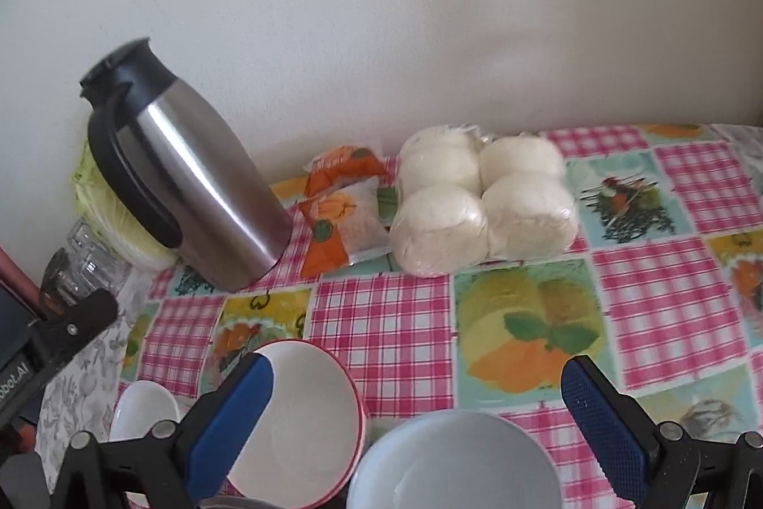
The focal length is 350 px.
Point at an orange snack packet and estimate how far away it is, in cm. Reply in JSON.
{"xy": [343, 165], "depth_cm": 35.7}
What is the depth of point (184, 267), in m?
0.403
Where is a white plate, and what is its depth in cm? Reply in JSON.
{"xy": [456, 499], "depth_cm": 16.7}
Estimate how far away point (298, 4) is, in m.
0.294
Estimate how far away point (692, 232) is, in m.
0.252
